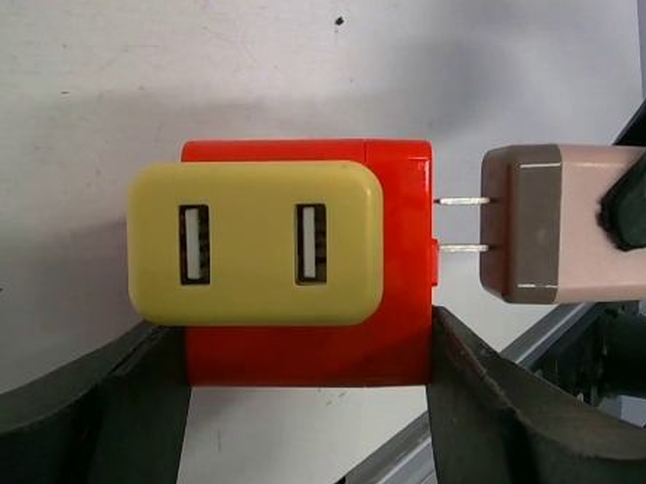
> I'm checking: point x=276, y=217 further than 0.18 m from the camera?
no
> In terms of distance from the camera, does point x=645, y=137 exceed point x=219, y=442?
no
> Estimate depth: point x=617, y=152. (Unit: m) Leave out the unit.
0.143
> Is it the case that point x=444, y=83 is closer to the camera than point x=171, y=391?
no
